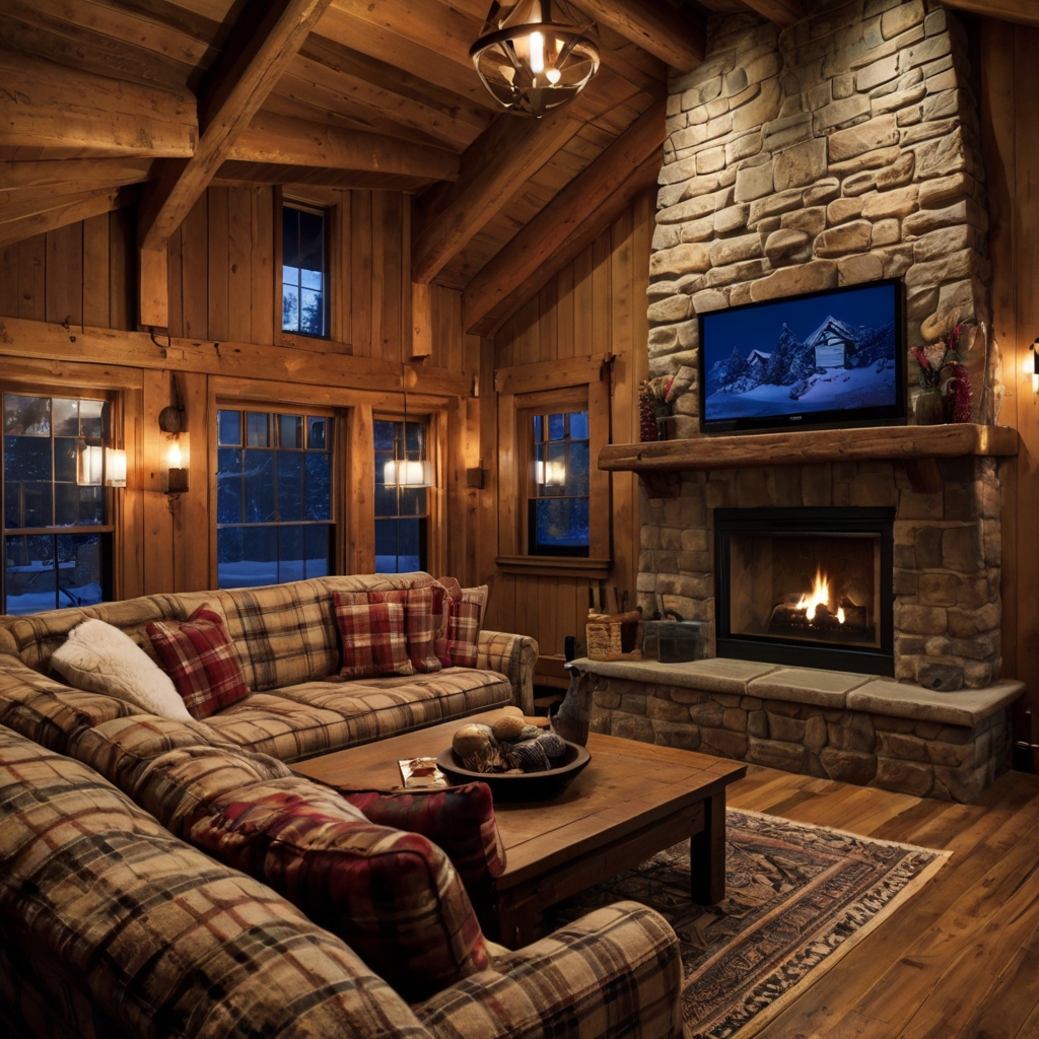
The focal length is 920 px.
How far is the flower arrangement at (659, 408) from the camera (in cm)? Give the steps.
Endpoints: (657, 377), (657, 440)
Real size: about 36.4 cm
Size in pixels = 440 - 377 = 63 px
Distance = focal length * real size / size in pixels = 920 * 36.4 / 63 = 531.6 cm
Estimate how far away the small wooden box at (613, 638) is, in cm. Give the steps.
Endpoints: (586, 635), (636, 635)
Real size: about 29.3 cm
Size in pixels = 636 - 586 = 50 px
Distance = focal length * real size / size in pixels = 920 * 29.3 / 50 = 539.1 cm
